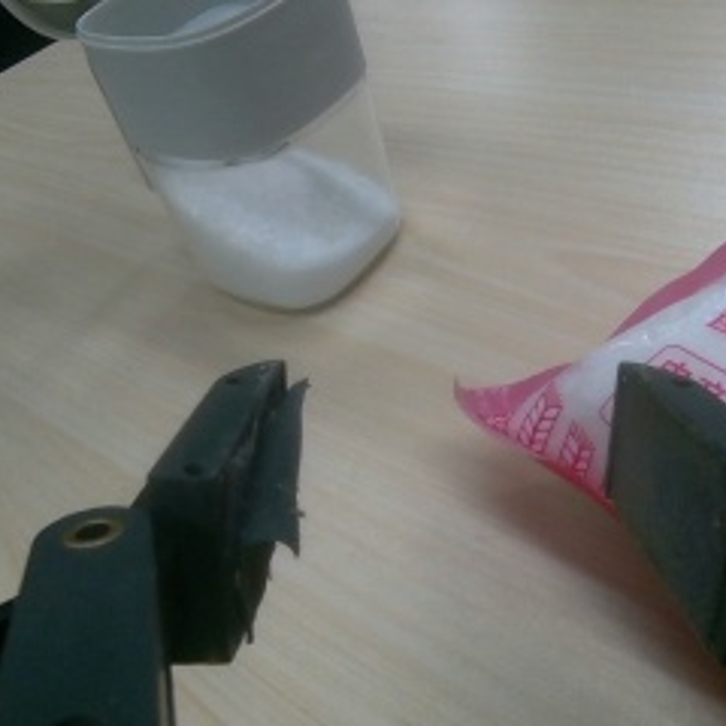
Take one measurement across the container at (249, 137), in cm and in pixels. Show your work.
True size ≈ 8.2 cm
Opposite edges: (140, 169), (373, 117)
Size in pixels = √((373 - 140)² + (169 - 117)²) = 239 px
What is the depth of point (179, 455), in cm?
7.3
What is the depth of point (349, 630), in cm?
16.3
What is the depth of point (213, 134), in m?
0.20
